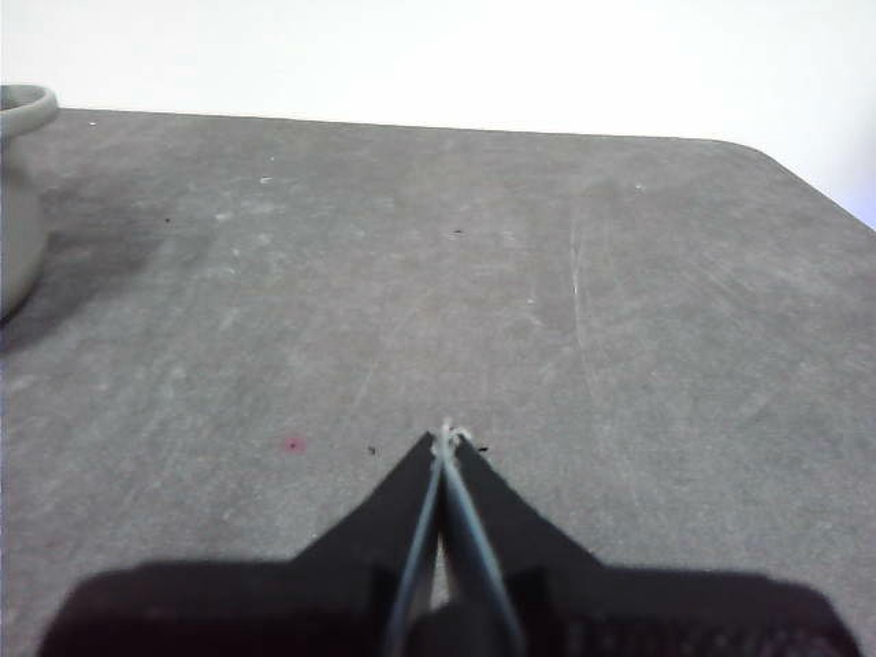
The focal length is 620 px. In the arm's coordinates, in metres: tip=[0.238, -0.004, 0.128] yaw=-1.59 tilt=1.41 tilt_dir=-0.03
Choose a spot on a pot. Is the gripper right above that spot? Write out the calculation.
Pot: pixel (18, 190)
Spot straight below the gripper: below the image
Offset right in the image ≈ -0.231 m
Offset up in the image ≈ 0.234 m
Image right, in the arm's axes = (cos(yaw), sin(yaw)) = (cos(-1.59), sin(-1.59)) = (-0.019, -1.000)
Image up, in the arm's axes = (-sin(yaw), cos(yaw)) = (1.000, -0.019)
Move = offset right × image right + offset up × image up = -0.231 × (-0.019, -1.000) + 0.234 × (1.000, -0.019) = (0.238, 0.227) m
New position = tip + move = (0.238, -0.004) + (0.238, 0.227) = (0.476, 0.223) m
Distance to move = √(0.238² + 0.227²) = 0.329 m
Lined up (within 0.02 m)? 0.329 ≥ 0.02, so no
